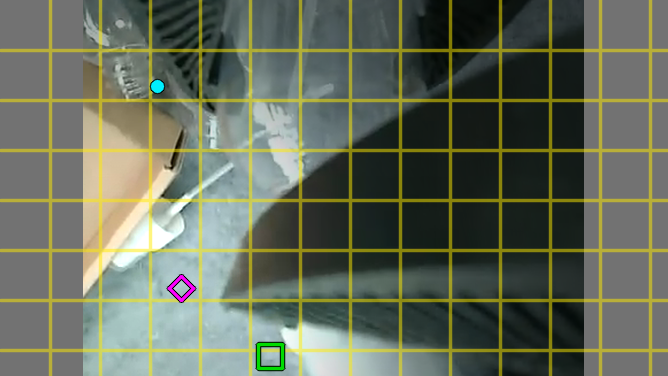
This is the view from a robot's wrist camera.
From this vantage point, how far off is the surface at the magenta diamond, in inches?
11.5
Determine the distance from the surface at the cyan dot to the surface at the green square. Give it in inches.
7.4
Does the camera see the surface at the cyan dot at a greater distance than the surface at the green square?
no
